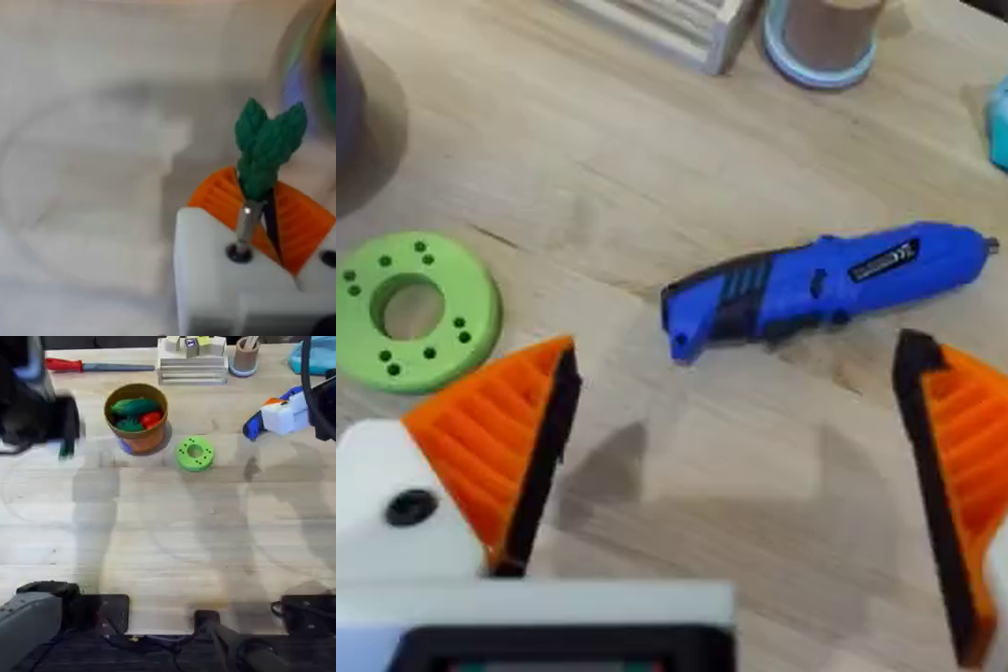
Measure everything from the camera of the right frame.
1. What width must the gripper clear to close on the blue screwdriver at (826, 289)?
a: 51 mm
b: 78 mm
a: 51 mm
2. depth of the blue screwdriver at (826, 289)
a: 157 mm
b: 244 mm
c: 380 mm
c: 380 mm
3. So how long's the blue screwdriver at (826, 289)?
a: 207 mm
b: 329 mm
a: 207 mm
